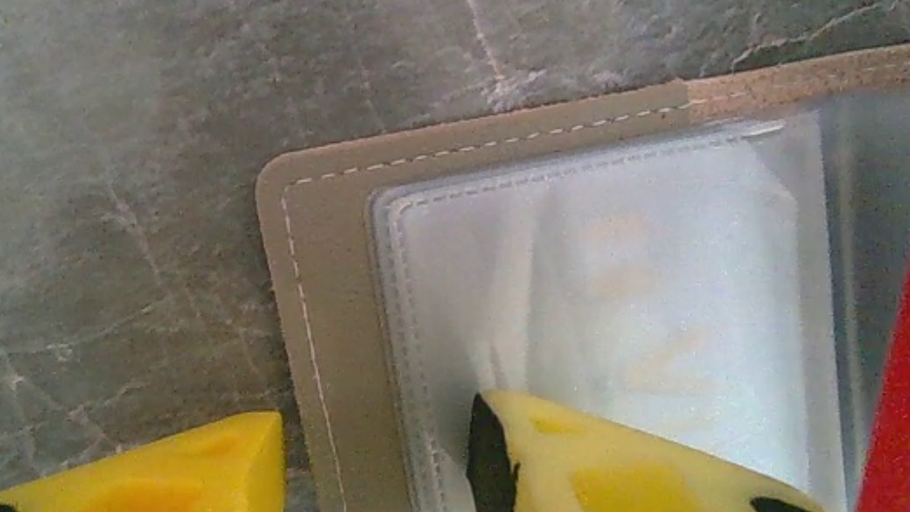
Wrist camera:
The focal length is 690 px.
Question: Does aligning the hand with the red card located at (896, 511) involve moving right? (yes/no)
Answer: yes

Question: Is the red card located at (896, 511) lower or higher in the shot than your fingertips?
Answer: lower

